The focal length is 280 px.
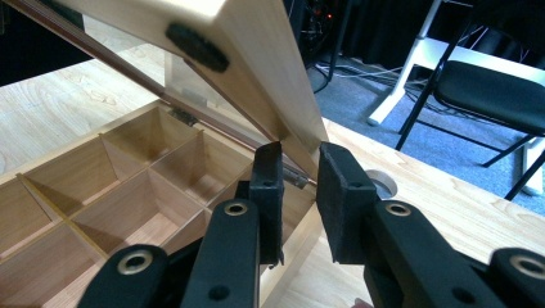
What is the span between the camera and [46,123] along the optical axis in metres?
0.382

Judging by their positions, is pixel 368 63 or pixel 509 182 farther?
pixel 368 63

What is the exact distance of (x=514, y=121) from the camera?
34.60 inches

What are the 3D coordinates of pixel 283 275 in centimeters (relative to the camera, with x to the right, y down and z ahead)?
(0.8, 8.3, 19.2)

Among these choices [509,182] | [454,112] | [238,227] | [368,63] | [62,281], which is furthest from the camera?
[368,63]

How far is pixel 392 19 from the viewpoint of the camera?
180.5 cm

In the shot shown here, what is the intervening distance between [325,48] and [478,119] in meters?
1.039

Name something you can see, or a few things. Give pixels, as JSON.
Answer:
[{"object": "lid", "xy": [257, 71]}]

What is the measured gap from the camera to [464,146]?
4.694 ft

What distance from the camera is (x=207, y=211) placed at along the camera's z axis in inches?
8.71

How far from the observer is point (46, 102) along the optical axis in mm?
418

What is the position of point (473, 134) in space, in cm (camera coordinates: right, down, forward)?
(112.3, -11.5, 153.7)

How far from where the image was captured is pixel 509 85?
1.019 meters

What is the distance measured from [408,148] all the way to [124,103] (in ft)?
4.312

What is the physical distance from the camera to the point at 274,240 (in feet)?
0.264

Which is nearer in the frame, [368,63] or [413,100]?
[413,100]

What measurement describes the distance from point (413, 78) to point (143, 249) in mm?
2088

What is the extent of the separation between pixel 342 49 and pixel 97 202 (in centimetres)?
210.9
